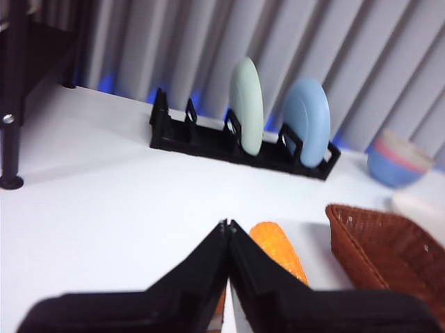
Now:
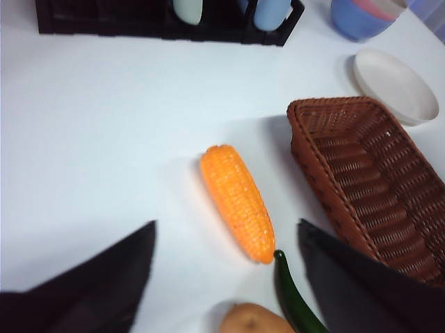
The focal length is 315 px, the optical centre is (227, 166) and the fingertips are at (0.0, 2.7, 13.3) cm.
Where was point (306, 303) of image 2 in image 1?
out of view
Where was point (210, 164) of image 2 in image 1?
[257, 232]
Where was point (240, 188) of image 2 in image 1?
[281, 251]
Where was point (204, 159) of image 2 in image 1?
[253, 229]
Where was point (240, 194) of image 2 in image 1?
[280, 254]
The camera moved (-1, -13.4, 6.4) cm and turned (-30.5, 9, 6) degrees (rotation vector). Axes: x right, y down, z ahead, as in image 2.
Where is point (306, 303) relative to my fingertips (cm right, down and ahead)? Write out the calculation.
Match in image 1: out of view, so can't triangulate
Depth ≈ 30.5 cm
Right of the camera ≈ 7.5 cm
Down from the camera ≈ 13.2 cm
Offset = (right, down, depth) − fingertips = (7.5, 13.2, 30.5) − (0.0, 2.7, 13.3) = (7.5, 10.5, 17.2) cm
Would the fingertips close on that exact spot? no
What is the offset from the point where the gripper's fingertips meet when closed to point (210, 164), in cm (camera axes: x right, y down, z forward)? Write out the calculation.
Match in image 1: (257, 232)
Lens distortion: small
Corrected for the turn = (257, 232) rotated by (30.5, -9, -6) degrees = (204, 59)
Disparity in y = 59 − 164 = -105 px
Pixels from centre = 59 − 166 = -107 px
Depth = (focal length × move down − pixels from centre × move ahead) / disparity = (315 × (-13.4) − (-107) × 6.4) / (-105) = (-4221 − (-684.8)) / (-105) = -3536.2 / (-105) = 33.7 cm
Right of the camera = (x − centre x) × depth / focal length = (210 − 227) × 33.7 / 315 = -1.8 cm
Down from the camera = (y − centre y) × depth / focal length = (164 − 166) × 33.7 / 315 = -0.2 cm
Offset = (right, down, depth) − fingertips = (-1.8, -0.2, 33.7) − (0.0, 2.7, 13.3) = (-1.8, -2.9, 20.4) cm
Would the fingertips close on that exact spot? no
